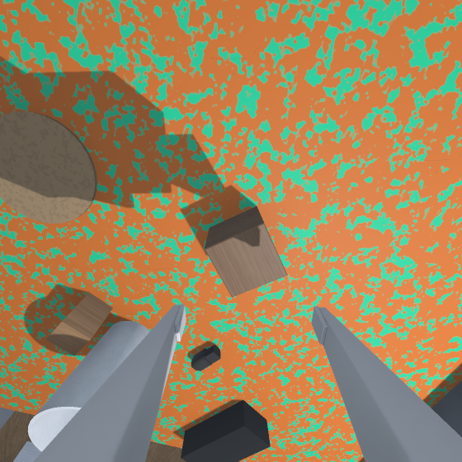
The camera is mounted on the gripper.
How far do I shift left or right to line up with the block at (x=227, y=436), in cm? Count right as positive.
-1.8
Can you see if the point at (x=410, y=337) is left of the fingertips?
No.
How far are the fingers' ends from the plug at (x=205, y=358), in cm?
19.0
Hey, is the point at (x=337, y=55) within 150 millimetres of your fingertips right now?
No.
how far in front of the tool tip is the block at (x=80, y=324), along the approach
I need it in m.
0.068
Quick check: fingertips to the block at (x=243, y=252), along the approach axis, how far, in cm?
6.1
